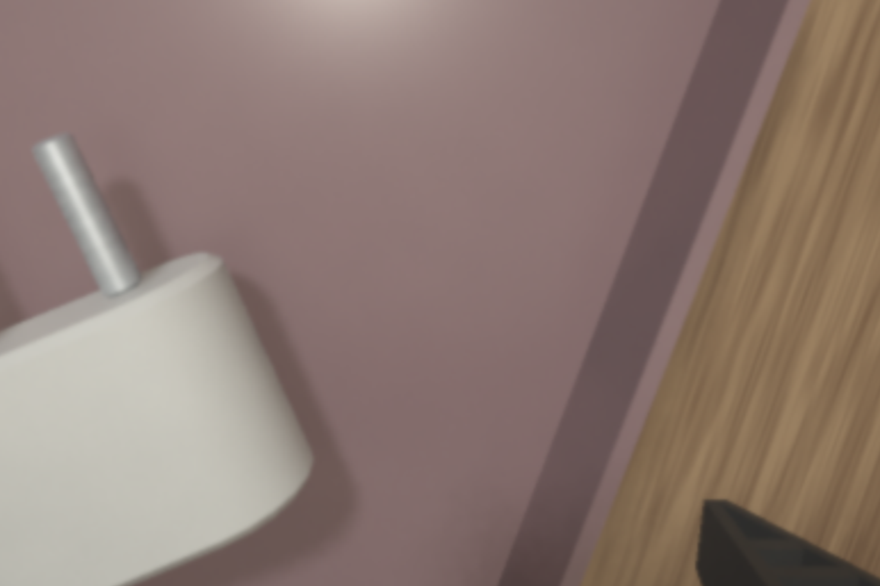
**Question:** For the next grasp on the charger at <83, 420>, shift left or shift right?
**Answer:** left

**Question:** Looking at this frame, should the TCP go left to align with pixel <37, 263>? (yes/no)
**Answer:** yes

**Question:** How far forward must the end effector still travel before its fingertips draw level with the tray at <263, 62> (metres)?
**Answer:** ~0.014 metres

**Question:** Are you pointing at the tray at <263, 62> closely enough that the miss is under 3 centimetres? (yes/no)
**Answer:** no

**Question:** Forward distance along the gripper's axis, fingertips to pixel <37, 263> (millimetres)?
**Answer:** ~8 millimetres

